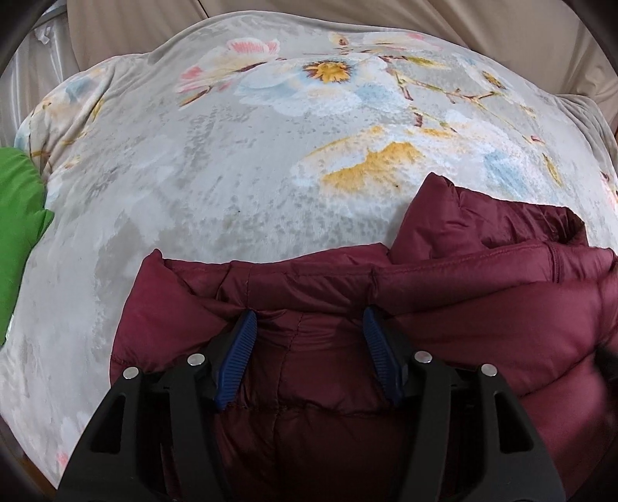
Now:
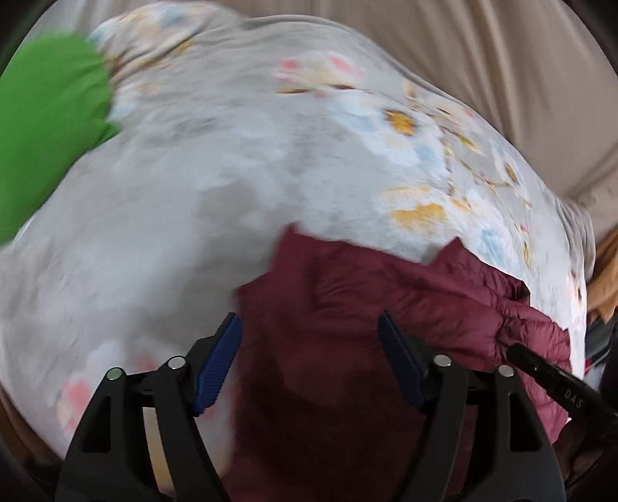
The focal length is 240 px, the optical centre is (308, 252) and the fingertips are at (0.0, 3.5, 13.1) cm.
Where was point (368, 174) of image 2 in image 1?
[283, 143]
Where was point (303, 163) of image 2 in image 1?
[194, 169]
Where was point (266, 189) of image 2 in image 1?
[150, 220]
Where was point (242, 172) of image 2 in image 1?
[131, 211]
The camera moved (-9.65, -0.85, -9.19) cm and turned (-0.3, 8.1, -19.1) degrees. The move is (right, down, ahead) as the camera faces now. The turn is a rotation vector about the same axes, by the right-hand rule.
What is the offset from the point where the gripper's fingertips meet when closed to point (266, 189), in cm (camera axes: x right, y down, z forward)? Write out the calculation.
Same point in image 1: (150, 220)
Lens distortion: too large to triangulate
Depth by eye ≈ 24.5 cm
Right of the camera ≈ -4.5 cm
Down from the camera ≈ -6.6 cm
Offset = (right, down, depth) - fingertips = (-4.5, -6.6, 24.5) - (0.0, 3.5, 13.1) = (-4.5, -10.1, 11.4) cm
Is that point where the fingertips would close? no
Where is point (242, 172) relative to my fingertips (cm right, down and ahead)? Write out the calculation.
Same point in image 1: (131, 211)
Lens distortion: too large to triangulate
Depth by eye ≈ 24.9 cm
Right of the camera ≈ -7.3 cm
Down from the camera ≈ -8.8 cm
Offset = (right, down, depth) - fingertips = (-7.3, -8.8, 24.9) - (0.0, 3.5, 13.1) = (-7.3, -12.3, 11.8) cm
Is that point where the fingertips would close? no
